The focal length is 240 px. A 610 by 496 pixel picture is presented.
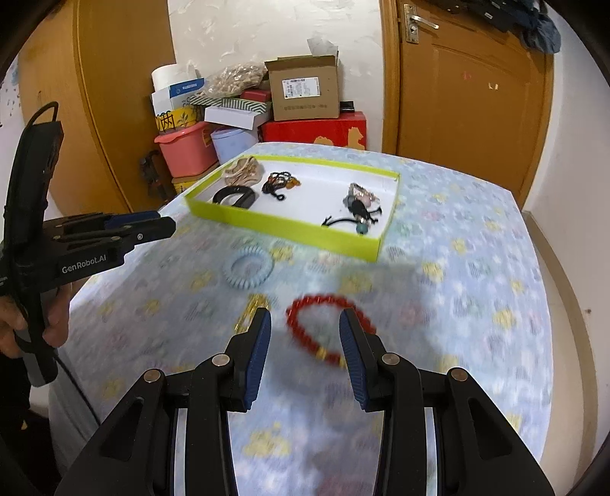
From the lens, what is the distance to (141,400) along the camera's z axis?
51 millimetres

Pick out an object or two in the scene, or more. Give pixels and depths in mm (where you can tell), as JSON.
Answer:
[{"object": "light blue coiled ring", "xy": [247, 267]}, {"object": "red bracelet", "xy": [328, 328]}, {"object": "tray", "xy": [290, 229], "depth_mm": 247}, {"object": "table", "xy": [477, 305], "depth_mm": 176}]

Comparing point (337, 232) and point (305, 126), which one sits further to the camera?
point (305, 126)

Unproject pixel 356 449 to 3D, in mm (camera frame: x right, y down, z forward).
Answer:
(35, 129, 114)

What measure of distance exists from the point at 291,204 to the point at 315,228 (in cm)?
9.6

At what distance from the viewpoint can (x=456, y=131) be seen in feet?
2.44

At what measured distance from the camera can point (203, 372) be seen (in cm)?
6.8

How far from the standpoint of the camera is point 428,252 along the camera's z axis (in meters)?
0.23

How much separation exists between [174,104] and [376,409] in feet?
3.37

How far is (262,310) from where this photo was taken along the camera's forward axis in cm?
11.2

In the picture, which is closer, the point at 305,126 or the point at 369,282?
the point at 369,282

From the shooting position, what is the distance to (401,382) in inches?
2.48

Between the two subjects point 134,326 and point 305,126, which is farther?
point 305,126

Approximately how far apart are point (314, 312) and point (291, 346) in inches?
1.41

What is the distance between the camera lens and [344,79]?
745 millimetres

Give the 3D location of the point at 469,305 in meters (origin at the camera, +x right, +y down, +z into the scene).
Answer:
(0.157, 0.047, 0.179)

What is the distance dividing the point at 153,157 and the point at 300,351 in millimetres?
970

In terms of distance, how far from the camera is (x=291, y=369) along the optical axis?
0.534 feet
